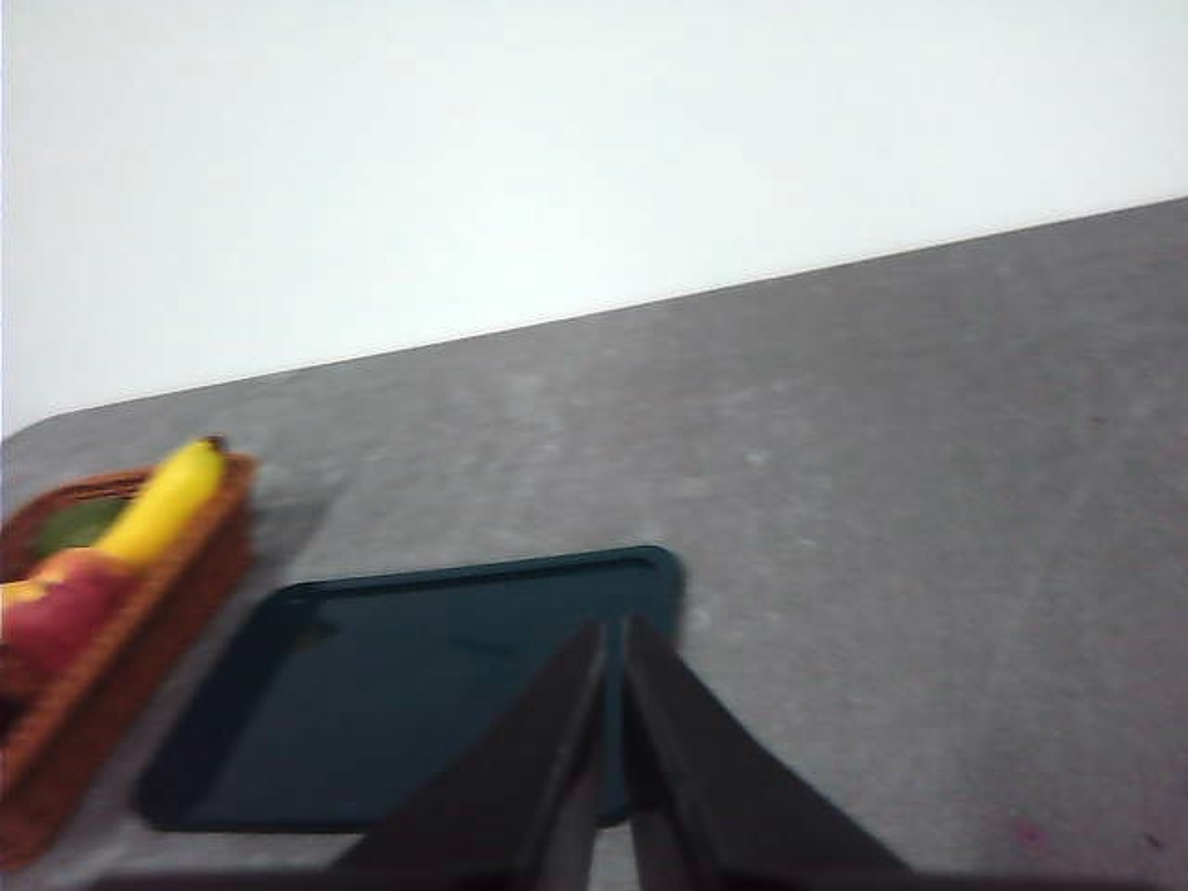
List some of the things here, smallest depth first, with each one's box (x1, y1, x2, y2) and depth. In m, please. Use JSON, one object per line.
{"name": "brown wicker basket", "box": [0, 453, 256, 869], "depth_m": 0.414}
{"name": "black tray", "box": [136, 546, 681, 832], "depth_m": 0.433}
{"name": "red apple", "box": [0, 548, 136, 674], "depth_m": 0.463}
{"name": "yellow banana", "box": [93, 438, 226, 570], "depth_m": 0.525}
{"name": "green avocado", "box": [33, 496, 128, 559], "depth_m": 0.579}

